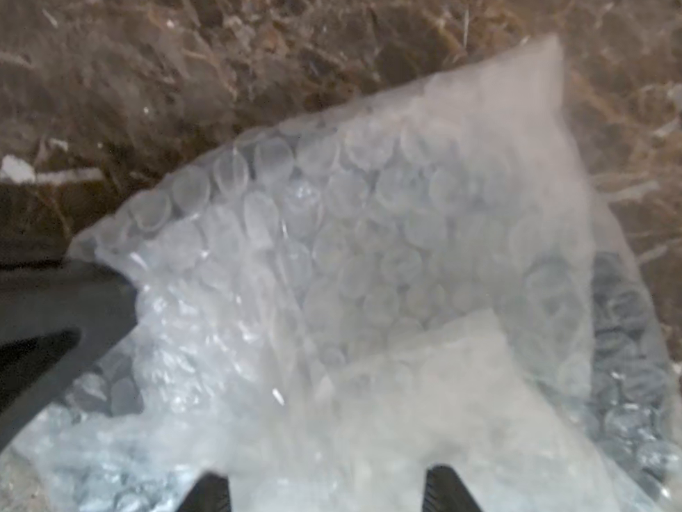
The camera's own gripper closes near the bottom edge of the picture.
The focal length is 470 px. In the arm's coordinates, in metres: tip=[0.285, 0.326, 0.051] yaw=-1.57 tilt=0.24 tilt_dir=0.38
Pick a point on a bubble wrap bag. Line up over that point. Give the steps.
Bubble wrap bag: at (306, 303)
Where the gripper would land: (339, 384)
Error right in the picture ≈ -0.007 m
Error up in the picture ≈ 0.030 m
Picture right, in the arm's axes = (cos(yaw), sin(yaw)) = (cos(-1.57), sin(-1.57)) = (0.001, -1.000)
Picture up, in the arm's axes = (-sin(yaw), cos(yaw)) = (1.000, 0.001)
Move = error right * picture right + error up * picture up = -0.007 * (0.001, -1.000) + 0.030 * (1.000, 0.001) = (0.030, 0.007) m
Goal = tip + move = (0.285, 0.326) + (0.030, 0.007) = (0.315, 0.333) m
Distance to move = sqrt(0.030^2 + 0.007^2) = 0.031 m
Lined up already (within 0.02 m)? 0.031 >= 0.02, so no
